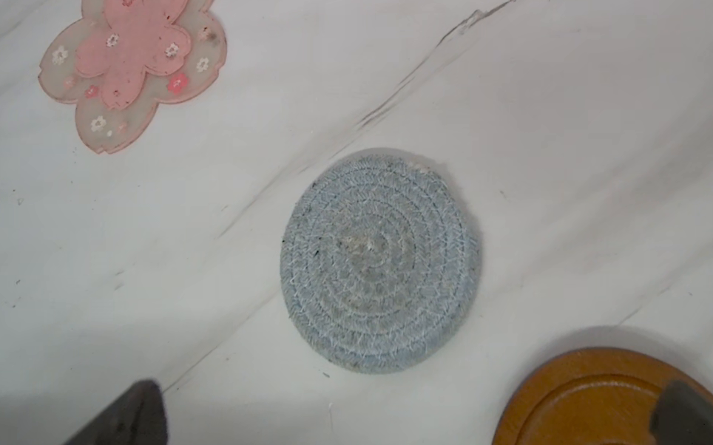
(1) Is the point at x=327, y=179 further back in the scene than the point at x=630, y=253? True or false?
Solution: true
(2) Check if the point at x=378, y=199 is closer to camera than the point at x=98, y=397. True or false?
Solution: true
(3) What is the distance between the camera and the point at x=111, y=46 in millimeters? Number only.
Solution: 365
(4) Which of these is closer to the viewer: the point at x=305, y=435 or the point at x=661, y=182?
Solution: point at x=661, y=182
